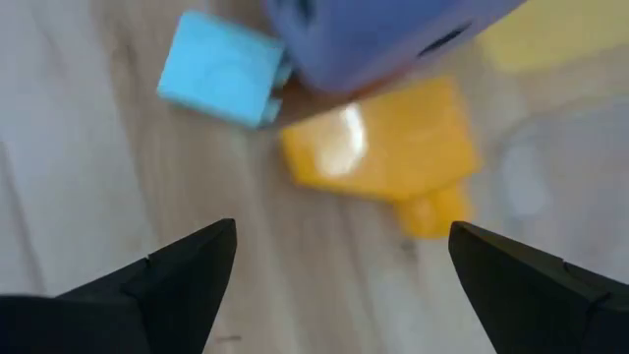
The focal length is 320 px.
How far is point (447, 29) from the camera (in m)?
0.085
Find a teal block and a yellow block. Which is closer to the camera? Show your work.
Teal block: pixel (219, 75), depth ≈ 11.7 cm
Yellow block: pixel (555, 30), depth ≈ 15.3 cm
Comparison: 11.7 < 15.3
Closer to the camera: teal block
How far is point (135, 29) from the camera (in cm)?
12.8
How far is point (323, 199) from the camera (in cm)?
13.7
